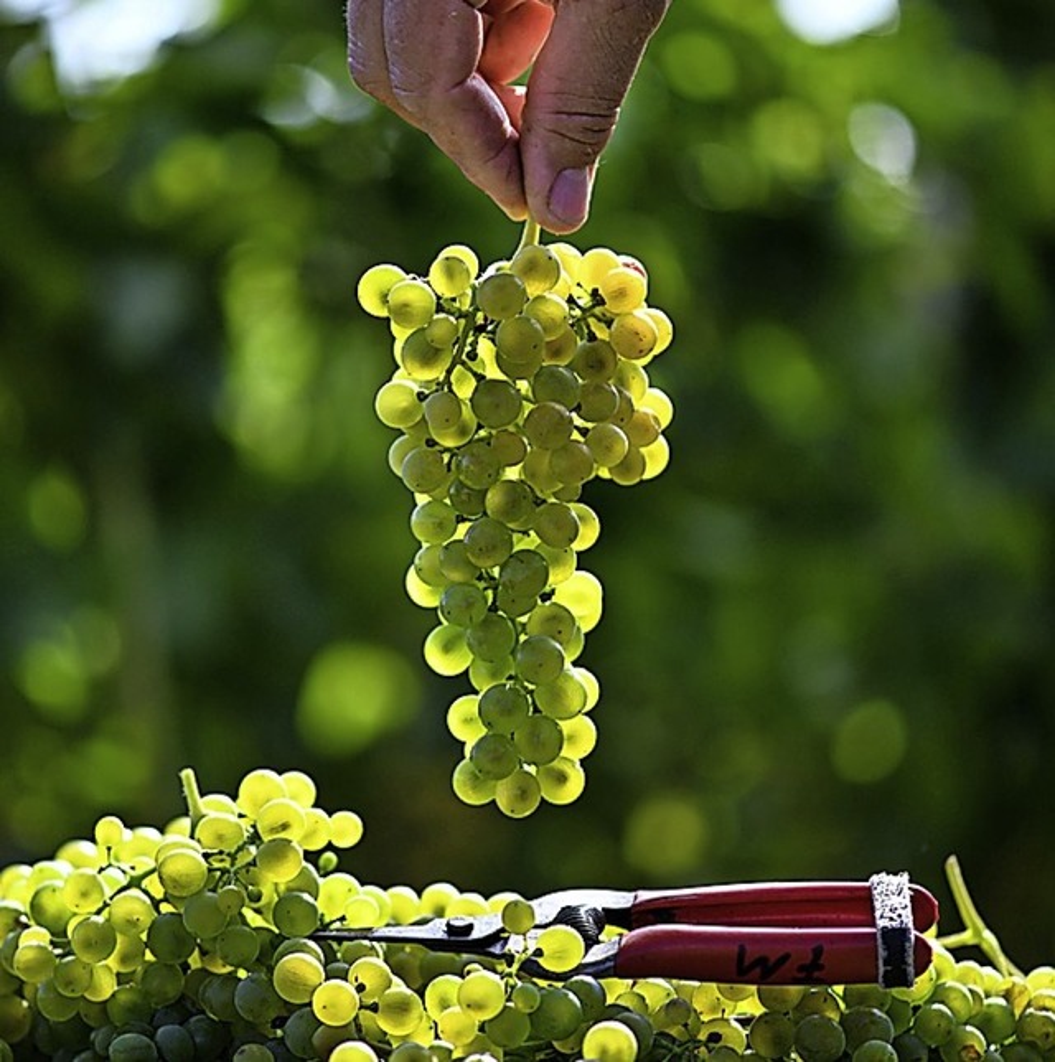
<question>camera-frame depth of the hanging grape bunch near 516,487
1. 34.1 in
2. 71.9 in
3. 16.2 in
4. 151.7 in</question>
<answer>1.</answer>
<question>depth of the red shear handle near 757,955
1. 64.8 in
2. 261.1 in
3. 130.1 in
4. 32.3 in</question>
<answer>4.</answer>
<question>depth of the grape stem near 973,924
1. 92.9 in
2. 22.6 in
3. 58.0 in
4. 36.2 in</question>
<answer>4.</answer>
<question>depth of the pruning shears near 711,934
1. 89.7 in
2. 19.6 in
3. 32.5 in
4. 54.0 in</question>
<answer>3.</answer>
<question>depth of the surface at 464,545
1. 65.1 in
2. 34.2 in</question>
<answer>2.</answer>
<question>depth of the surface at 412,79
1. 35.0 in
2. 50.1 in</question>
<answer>1.</answer>
